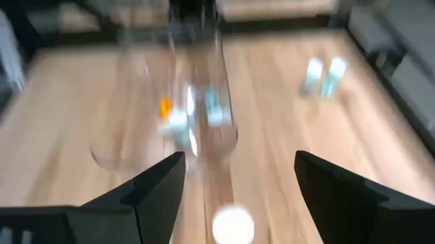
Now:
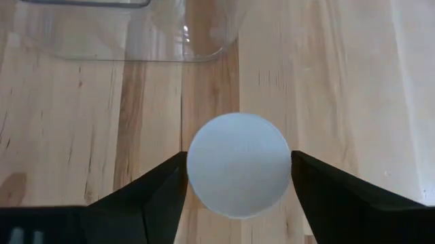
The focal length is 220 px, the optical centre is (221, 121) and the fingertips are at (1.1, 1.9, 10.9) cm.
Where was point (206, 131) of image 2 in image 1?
[219, 217]
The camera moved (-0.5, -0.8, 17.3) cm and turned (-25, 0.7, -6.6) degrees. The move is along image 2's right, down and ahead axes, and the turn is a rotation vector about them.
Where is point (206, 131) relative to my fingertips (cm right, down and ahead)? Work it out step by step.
In image 1: (219, 217)
Lens distortion: small, but there's too little parallax to triangulate reliably
Estimated depth: about 9.7 cm
Right of the camera = (x - centre x) * depth / focal length = (206 - 221) * 9.7 / 220 = -0.7 cm
Down from the camera = (y - centre y) * depth / focal length = (131 - 121) * 9.7 / 220 = 0.4 cm
Offset = (right, down, depth) - fingertips = (-0.7, 0.4, 9.7) - (1.1, 1.9, 10.9) = (-1.8, -1.5, -1.2) cm
Between the fingers? maybe
